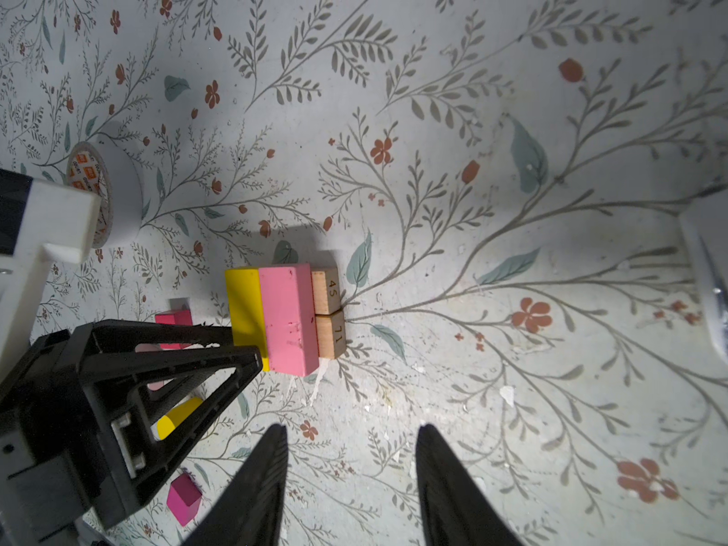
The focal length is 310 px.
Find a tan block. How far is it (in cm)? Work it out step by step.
Position in the image: (327, 285)
Opposite edges: (324, 267), (328, 314)
Span in the image = √((328 - 324)² + (314 - 267)²) = 47 px
Real span ≈ 2.6 cm
Depth = focal length · real span / span in the image = 310 · 2.6 / 47 = 17.1 cm
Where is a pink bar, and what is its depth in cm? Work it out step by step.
Position in the image: (284, 281)
Opposite edges: (284, 265), (295, 374)
Span in the image = √((295 - 284)² + (374 - 265)²) = 110 px
Real span ≈ 5.9 cm
Depth = focal length · real span / span in the image = 310 · 5.9 / 110 = 16.6 cm
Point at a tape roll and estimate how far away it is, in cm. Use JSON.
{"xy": [118, 186], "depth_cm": 26.6}
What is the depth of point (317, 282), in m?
0.18
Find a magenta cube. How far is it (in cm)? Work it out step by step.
Position in the image: (184, 495)
Opposite edges: (170, 509), (198, 489)
Span in the image = √((198 - 170)² + (509 - 489)²) = 34 px
Real span ≈ 3.3 cm
Depth = focal length · real span / span in the image = 310 · 3.3 / 34 = 30.1 cm
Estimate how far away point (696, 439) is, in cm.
11.9
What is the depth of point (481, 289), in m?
0.15
